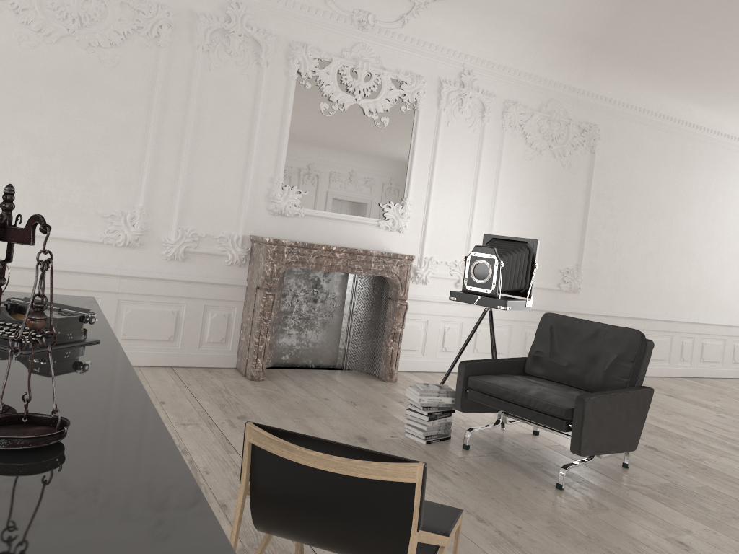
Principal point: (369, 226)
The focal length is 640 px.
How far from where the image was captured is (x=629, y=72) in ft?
25.5

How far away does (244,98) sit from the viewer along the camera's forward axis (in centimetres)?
583

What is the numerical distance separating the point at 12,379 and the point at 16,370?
0.32 ft

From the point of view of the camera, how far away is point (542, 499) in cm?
365

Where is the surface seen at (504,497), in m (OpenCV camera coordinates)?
(0.76, 1.53, 3.61)

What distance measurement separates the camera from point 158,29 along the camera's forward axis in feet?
17.9

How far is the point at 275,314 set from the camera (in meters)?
6.13

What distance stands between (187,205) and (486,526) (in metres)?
3.69

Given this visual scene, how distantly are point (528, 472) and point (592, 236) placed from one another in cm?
449

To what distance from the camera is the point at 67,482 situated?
106 centimetres

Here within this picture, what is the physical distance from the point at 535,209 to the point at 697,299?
323cm

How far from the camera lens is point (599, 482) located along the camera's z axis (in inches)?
159

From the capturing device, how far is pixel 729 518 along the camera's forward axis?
3732mm

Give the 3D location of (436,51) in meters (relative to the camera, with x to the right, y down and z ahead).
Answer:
(0.70, -1.84, 6.74)

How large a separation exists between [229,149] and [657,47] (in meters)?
4.72

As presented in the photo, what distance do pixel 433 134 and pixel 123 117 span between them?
310 centimetres

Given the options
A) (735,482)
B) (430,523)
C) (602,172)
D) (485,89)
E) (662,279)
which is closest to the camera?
(430,523)

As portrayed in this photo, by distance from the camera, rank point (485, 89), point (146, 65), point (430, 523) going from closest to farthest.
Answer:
1. point (430, 523)
2. point (146, 65)
3. point (485, 89)

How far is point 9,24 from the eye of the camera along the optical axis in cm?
495

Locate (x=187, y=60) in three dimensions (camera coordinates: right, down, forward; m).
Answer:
(-1.59, -1.45, 5.58)

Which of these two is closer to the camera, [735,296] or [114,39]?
[114,39]

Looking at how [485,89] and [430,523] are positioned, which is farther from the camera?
[485,89]

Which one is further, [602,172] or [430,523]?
[602,172]
